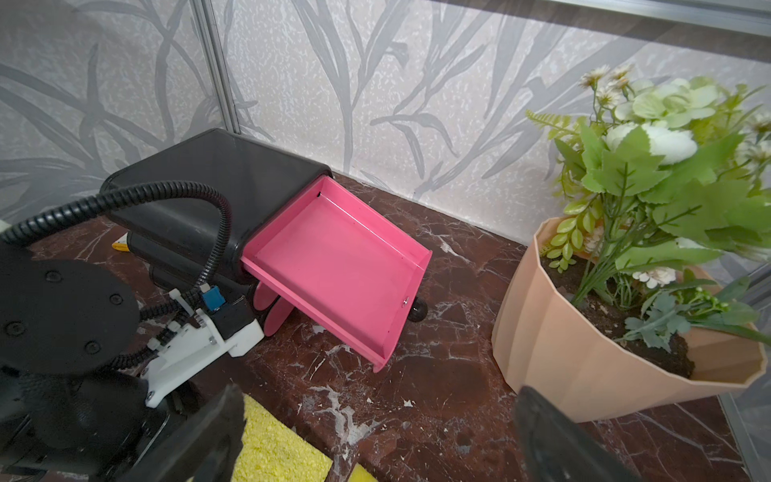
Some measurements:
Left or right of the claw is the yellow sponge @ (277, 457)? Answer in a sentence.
Compared with the jaws, the yellow sponge @ (277, 457) is off to the left.
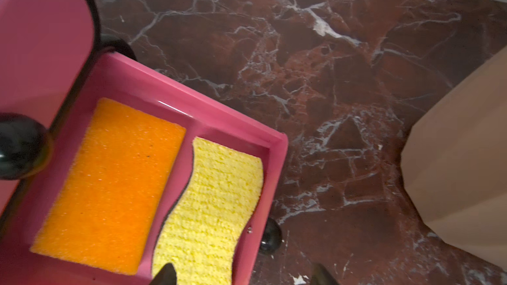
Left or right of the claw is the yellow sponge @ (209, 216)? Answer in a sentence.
Compared with the jaws, the yellow sponge @ (209, 216) is off to the left.
